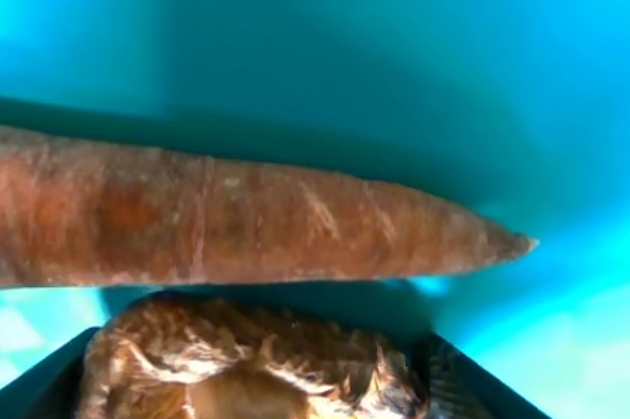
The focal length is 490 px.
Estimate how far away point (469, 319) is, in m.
0.092
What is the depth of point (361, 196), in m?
0.066
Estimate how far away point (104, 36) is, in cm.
6.6
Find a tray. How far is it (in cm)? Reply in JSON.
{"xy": [561, 47], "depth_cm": 6.4}
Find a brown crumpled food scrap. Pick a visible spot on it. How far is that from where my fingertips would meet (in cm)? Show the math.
Where the fingertips would meet: pixel (259, 354), depth ≈ 9.5 cm
Brown crumpled food scrap: pixel (250, 376), depth ≈ 8.1 cm
Forward = object depth − fingertip depth = 8.1 − 9.5 = -1.4 cm
Right of the fingertips ≈ -0.1 cm
Down from the fingertips ≈ -0.1 cm
Total distance = √(forward² + right² + down²) = √((-1.4)² + (-0.1)² + (-0.1)²) = 1.4 cm
